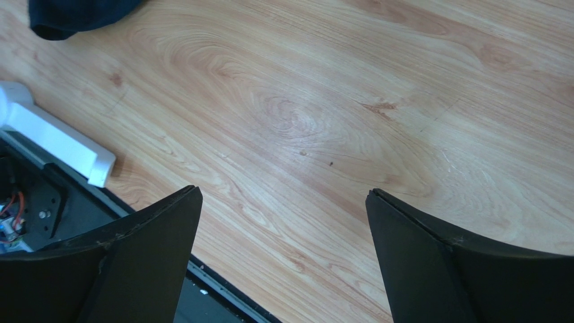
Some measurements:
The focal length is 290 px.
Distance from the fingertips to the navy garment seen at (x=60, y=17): 304 mm.
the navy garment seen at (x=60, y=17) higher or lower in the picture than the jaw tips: Higher.
